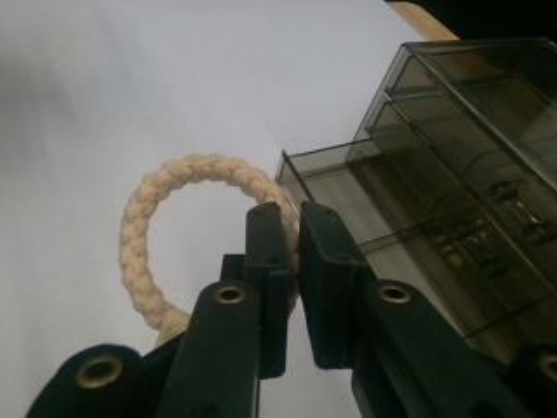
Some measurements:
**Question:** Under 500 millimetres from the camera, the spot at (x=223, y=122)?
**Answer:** yes

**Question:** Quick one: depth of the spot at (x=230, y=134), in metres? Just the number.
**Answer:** 0.304

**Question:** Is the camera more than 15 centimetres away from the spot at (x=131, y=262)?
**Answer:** no

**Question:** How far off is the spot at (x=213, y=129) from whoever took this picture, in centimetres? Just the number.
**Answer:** 30.3

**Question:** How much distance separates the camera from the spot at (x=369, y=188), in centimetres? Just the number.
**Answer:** 29.3

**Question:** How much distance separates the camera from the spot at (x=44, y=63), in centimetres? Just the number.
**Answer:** 30.3

